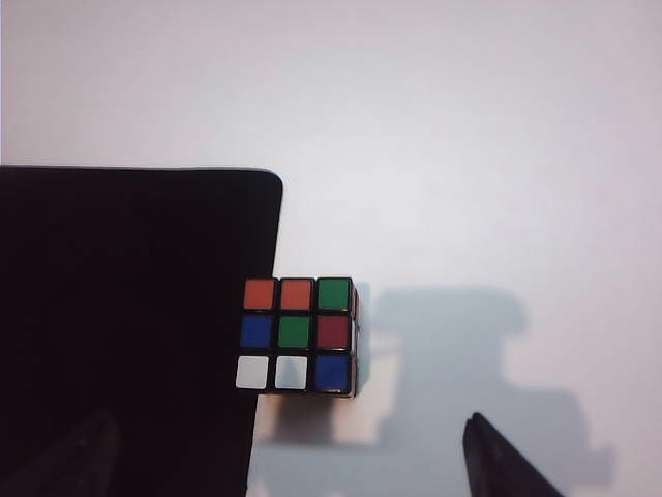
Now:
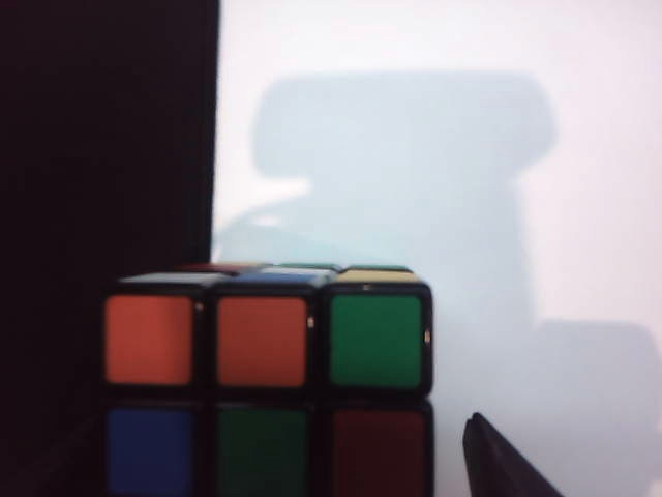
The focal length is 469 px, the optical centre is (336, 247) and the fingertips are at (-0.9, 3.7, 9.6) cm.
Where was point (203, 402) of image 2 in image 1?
[275, 315]
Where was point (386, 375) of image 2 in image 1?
[336, 305]
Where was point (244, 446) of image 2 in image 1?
[288, 330]
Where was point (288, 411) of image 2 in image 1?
[303, 317]
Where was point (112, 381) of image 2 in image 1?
[245, 307]
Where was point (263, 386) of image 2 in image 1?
[295, 309]
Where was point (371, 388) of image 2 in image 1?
[331, 309]
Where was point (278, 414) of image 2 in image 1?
[300, 318]
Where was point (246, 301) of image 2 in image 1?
[291, 281]
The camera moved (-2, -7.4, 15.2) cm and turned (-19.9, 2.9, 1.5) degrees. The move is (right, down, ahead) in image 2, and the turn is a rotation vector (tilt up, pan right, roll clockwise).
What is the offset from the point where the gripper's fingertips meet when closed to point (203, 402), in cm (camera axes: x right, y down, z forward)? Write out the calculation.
Same point in image 1: (275, 315)
Lens distortion: small
Without the rotation = (275, 315) rotated by (19.9, -2.9, -1.5) degrees = (249, 152)
Disparity in y = 152 − 402 = -250 px
Pixels from centre = 152 − 247 = -95 px
Depth = (focal length × move down − pixels from centre × move ahead) ÷ disparity = (469 × (-7.4) − (-95) × 15.2) ÷ (-250) = (-3470.6 − (-1444)) ÷ (-250) = -2026.6 ÷ (-250) = 8.1 cm
Right of the camera = (x − centre x) × depth ÷ focal length = (203 − 336) × 8.1 ÷ 469 = -2.3 cm
Down from the camera = (y − centre y) × depth ÷ focal length = (402 − 247) × 8.1 ÷ 469 = 2.7 cm
From the fingertips = (right, down, depth) − fingertips = (-2.3, 2.7, 8.1) − (-0.9, 3.7, 9.6) = (-1.4, -1.0, -1.5) cm
Would closing now pinch that exact spot? maybe
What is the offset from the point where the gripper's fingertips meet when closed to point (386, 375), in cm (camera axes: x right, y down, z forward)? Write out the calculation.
Same point in image 1: (336, 305)
Lens distortion: small
Without the rotation = (336, 305) rotated by (19.9, -2.9, -1.5) degrees = (311, 140)
Disparity in y = 140 − 375 = -235 px
Pixels from centre = 140 − 247 = -107 px
Depth = (focal length × move down − pixels from centre × move ahead) ÷ disparity = (469 × (-7.4) − (-107) × 15.2) ÷ (-235) = (-3470.6 − (-1626.4)) ÷ (-235) = -1844.2 ÷ (-235) = 7.8 cm
Right of the camera = (x − centre x) × depth ÷ focal length = (386 − 336) × 7.8 ÷ 469 = 0.8 cm
Down from the camera = (y − centre y) × depth ÷ focal length = (375 − 247) × 7.8 ÷ 469 = 2.1 cm
From the fingertips = (right, down, depth) − fingertips = (0.8, 2.1, 7.8) − (-0.9, 3.7, 9.6) = (1.7, -1.6, -1.8) cm
Would closing now pinch that exact spot? no
